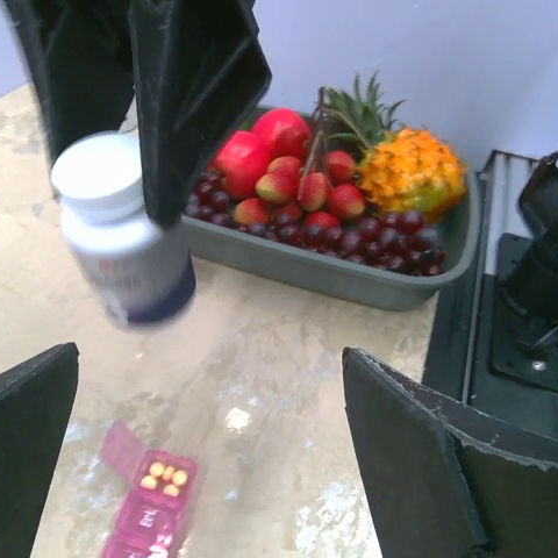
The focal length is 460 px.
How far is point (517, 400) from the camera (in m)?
0.372
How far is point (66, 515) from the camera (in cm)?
30.7
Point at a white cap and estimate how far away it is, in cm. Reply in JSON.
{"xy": [98, 173], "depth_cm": 15.8}
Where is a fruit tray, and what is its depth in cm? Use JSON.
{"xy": [327, 273], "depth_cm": 41.5}
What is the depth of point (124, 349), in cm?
40.1
